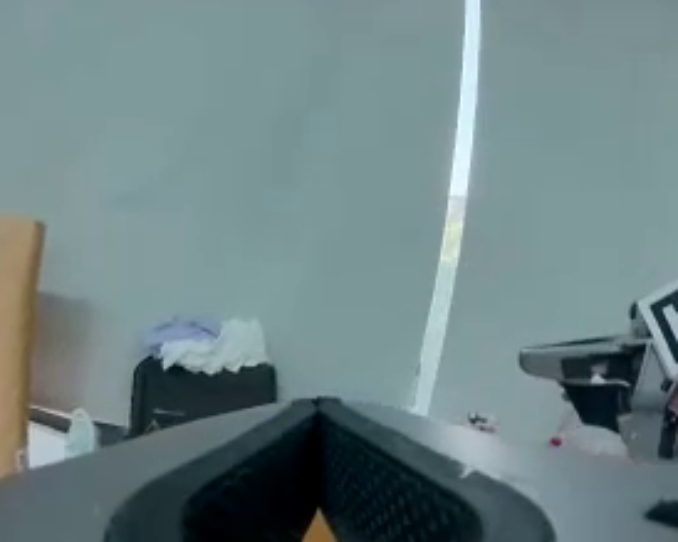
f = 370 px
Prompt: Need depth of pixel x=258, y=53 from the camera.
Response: 81.3 cm.

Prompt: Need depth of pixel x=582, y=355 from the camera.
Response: 30.0 cm.

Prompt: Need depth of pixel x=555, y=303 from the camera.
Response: 99.8 cm.

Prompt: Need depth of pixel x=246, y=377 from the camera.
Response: 80.3 cm.

